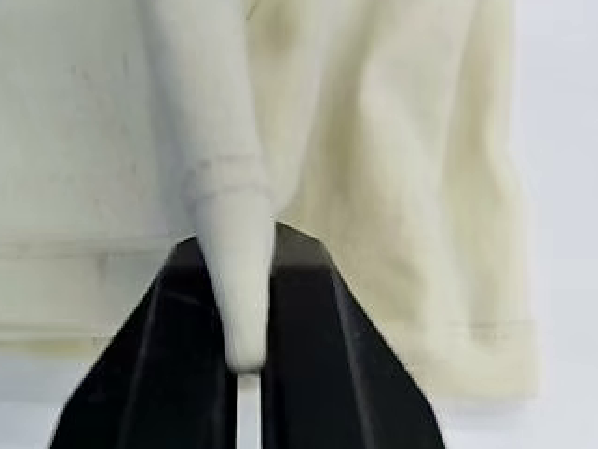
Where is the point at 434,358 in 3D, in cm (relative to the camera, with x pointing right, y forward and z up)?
(3.5, 15.3, -3.5)

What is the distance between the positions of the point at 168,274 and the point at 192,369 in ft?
0.04

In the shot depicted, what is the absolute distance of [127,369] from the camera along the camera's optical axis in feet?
0.20

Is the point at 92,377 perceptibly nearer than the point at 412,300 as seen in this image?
Yes

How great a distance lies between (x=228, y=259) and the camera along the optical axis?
7.1cm

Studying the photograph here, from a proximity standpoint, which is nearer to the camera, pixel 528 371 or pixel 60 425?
pixel 60 425

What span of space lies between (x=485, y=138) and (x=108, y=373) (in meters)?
0.14

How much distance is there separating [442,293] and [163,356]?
0.10 m

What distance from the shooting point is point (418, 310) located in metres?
0.15

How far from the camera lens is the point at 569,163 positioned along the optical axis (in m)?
0.18

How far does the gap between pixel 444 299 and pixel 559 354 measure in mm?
39

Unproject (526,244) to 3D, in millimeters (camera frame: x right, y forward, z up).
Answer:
(65, 168, -6)

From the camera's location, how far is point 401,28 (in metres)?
0.16

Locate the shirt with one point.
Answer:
(198, 75)

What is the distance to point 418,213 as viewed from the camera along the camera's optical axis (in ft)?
0.50

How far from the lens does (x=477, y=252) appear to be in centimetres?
16.1

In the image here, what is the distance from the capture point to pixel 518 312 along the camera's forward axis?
0.535 ft
